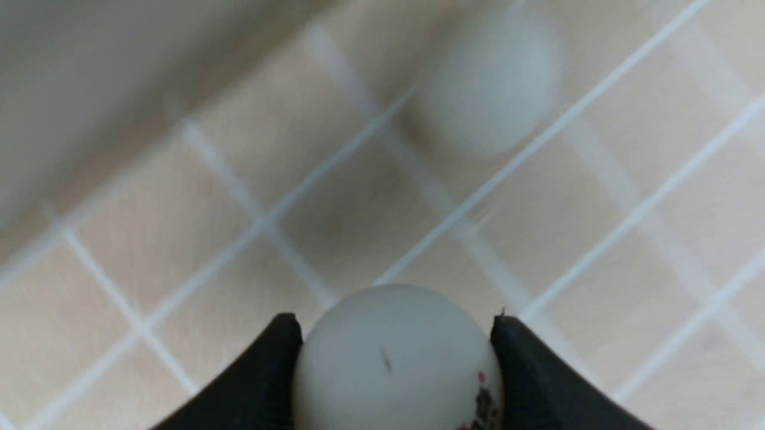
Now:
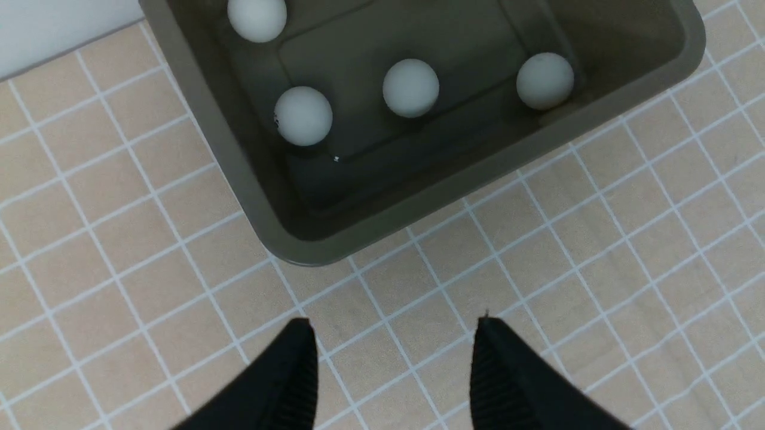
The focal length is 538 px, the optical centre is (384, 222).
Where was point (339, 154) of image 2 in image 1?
out of view
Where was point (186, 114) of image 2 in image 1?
out of view
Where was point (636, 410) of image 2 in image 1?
out of view
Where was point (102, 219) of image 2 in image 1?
out of view
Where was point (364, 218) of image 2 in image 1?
out of view
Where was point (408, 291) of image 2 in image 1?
out of view
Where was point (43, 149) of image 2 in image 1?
out of view
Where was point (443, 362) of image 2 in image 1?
out of view
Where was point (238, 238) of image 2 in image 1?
out of view
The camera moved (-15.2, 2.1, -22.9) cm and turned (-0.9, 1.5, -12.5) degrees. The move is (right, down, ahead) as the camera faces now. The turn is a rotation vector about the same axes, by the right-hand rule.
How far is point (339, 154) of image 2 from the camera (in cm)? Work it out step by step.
Match in image 1: out of view, so can't triangulate
Depth ~ 39.8 cm
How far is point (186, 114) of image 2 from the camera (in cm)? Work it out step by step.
Match in image 1: out of view, so can't triangulate
Depth ~ 38.8 cm
